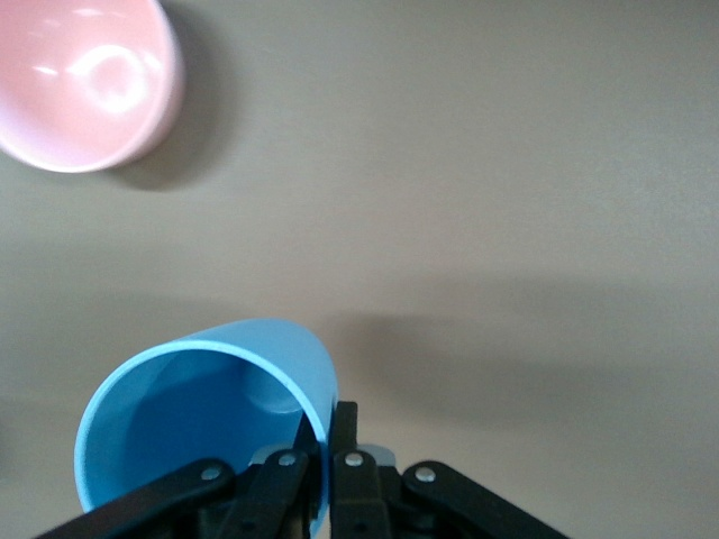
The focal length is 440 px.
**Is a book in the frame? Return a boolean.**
false

**What is the distance between the camera and the pink bowl, in cm? Just the number. Answer 'N/A' if you can't see it.**
29.7

**Find the held cup and give the pixel. Answer 'N/A' if you can't see it.**
(208, 417)

